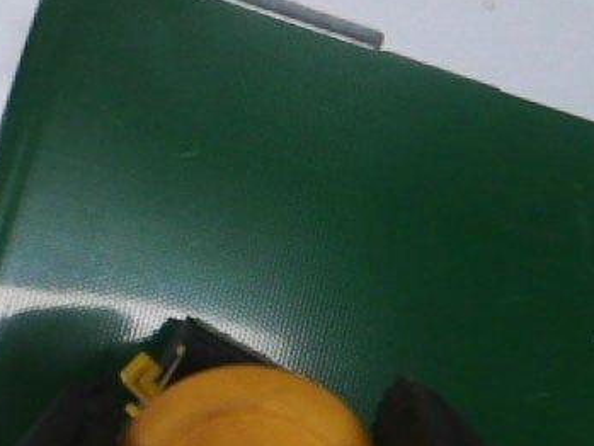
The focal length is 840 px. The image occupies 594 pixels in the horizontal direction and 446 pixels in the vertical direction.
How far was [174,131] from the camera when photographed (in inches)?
7.47

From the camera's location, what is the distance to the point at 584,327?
0.682 ft

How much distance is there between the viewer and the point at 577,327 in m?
0.207

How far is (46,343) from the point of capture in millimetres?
175

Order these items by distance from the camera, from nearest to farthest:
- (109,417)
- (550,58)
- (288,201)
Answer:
(109,417), (288,201), (550,58)

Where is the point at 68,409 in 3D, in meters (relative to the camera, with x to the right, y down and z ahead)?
(-0.028, 0.023, 0.100)

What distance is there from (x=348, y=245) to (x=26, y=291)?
0.073 meters

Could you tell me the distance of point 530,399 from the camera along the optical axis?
201 mm

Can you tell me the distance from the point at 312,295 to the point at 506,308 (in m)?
0.048

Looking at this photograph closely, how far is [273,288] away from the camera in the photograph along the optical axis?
190 mm

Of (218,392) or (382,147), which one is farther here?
(382,147)

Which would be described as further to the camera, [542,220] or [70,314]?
[542,220]

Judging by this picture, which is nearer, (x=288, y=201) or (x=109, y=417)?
(x=109, y=417)

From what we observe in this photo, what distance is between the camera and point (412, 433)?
9.9 cm

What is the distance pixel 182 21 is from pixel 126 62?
17mm

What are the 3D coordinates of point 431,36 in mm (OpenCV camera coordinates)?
(46, -63, 293)

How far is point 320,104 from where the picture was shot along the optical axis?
0.200 metres

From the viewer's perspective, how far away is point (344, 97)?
0.661 ft

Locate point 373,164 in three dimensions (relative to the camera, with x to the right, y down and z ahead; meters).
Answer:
(0.018, -0.014, 0.201)

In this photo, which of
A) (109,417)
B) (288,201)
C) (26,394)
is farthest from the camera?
(288,201)

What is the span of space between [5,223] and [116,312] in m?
0.030

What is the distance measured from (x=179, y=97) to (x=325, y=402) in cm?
10.0

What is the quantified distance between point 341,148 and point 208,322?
2.04 inches
